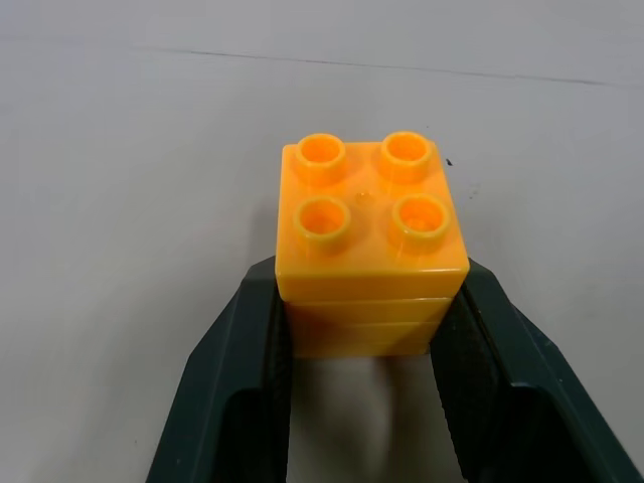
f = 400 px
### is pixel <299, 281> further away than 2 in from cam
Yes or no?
Yes

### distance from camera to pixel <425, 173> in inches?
3.0

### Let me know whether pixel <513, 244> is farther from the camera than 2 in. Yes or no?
Yes

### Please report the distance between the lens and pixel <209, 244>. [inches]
4.3

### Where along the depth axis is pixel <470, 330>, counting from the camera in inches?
2.6

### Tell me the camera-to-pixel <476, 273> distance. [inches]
2.9

